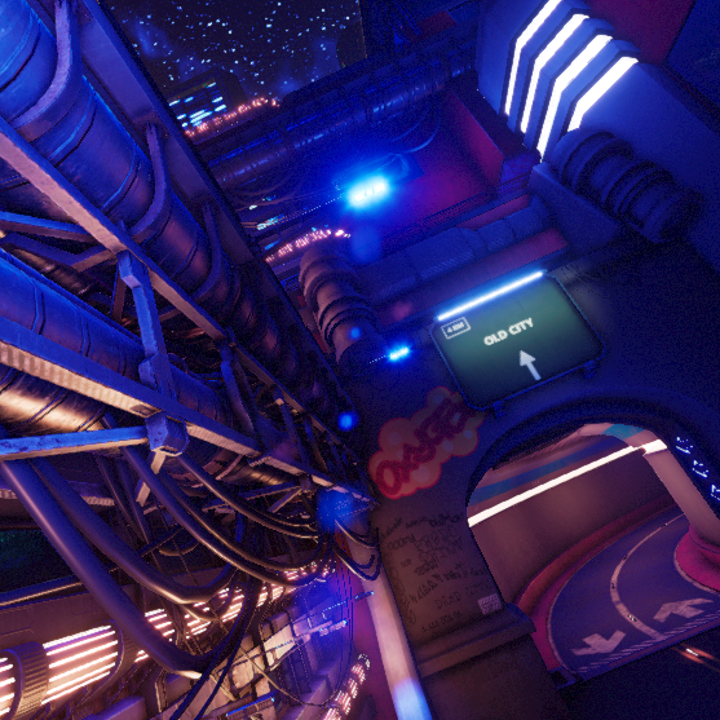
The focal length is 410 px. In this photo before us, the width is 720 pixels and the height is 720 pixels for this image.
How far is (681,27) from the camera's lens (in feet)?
74.6

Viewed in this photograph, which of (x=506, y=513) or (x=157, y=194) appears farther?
(x=506, y=513)

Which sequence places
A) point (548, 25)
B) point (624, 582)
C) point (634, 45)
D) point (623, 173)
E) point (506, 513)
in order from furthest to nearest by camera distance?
1. point (506, 513)
2. point (624, 582)
3. point (548, 25)
4. point (634, 45)
5. point (623, 173)

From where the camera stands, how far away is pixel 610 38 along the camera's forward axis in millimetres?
26790

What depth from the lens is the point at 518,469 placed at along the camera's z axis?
44.8m

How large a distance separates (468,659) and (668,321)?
63.7ft

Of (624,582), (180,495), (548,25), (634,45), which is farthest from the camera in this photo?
(624,582)

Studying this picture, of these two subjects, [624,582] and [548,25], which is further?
[624,582]

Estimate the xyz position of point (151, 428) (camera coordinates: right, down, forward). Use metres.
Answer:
(-2.01, 0.67, 3.93)

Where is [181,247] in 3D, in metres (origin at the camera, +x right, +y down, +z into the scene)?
(-2.62, -1.64, 6.06)

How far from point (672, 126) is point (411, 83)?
23.3 metres

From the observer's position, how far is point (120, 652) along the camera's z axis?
663 centimetres

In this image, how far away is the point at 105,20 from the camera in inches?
203

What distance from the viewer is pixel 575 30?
27500 millimetres

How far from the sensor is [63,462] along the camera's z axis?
26.2 feet

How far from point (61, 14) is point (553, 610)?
1598 inches

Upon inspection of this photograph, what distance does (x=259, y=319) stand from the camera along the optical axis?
27.9ft

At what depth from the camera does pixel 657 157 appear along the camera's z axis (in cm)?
2417

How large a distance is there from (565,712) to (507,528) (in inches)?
1027

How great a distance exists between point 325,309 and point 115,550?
712 inches

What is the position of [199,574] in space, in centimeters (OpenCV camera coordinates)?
(-425, 569, 1070)

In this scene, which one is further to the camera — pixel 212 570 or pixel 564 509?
pixel 564 509

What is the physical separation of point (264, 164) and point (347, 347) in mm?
27864
